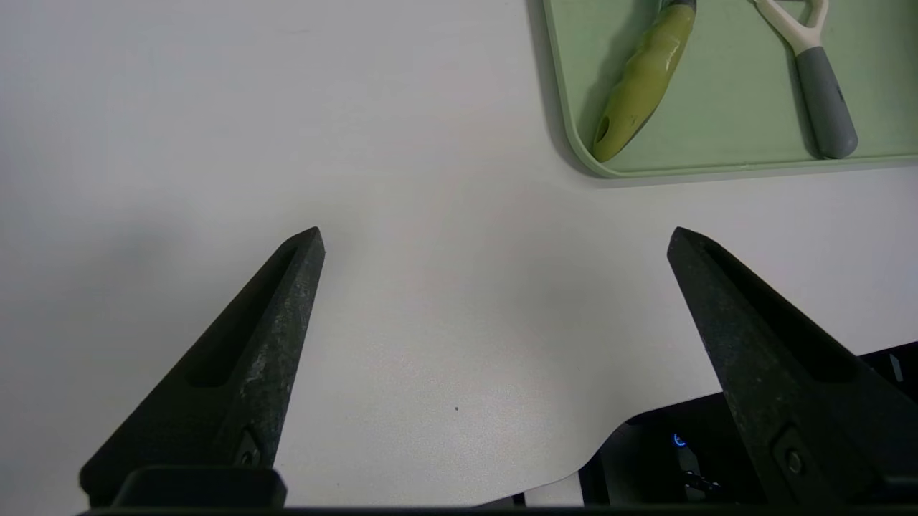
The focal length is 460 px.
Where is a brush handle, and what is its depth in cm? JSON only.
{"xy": [639, 85], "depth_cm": 27.4}
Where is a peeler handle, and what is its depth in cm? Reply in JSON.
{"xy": [824, 108], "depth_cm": 33.7}
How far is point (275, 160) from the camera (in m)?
0.235
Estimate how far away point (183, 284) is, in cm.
21.6
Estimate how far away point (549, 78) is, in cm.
28.8
